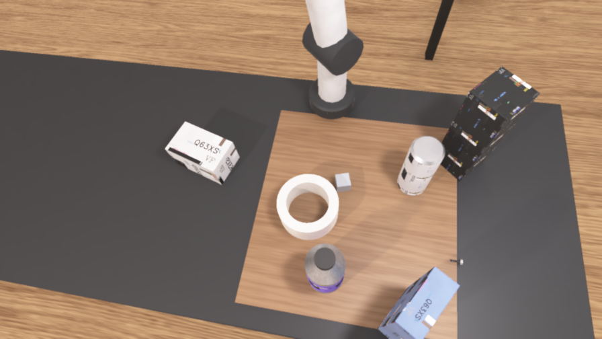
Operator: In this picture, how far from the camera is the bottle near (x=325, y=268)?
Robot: Approx. 50.7 centimeters
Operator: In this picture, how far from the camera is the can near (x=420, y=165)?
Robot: Approx. 57.3 centimeters
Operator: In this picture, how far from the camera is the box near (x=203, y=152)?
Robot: Approx. 68.5 centimeters
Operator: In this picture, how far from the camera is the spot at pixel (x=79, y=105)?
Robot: Approx. 83.5 centimeters
